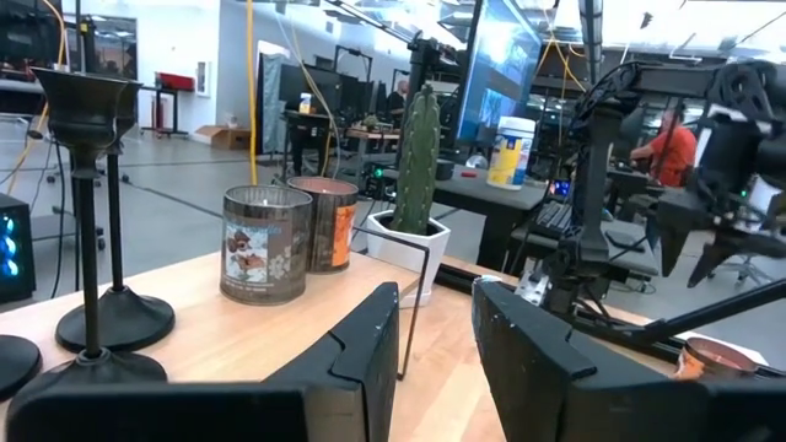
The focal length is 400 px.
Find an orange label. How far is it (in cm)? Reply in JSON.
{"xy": [345, 213], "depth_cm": 41.5}
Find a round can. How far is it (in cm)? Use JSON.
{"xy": [265, 209], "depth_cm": 31.6}
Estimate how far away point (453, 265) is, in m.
0.896
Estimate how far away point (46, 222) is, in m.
2.505
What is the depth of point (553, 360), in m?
0.063
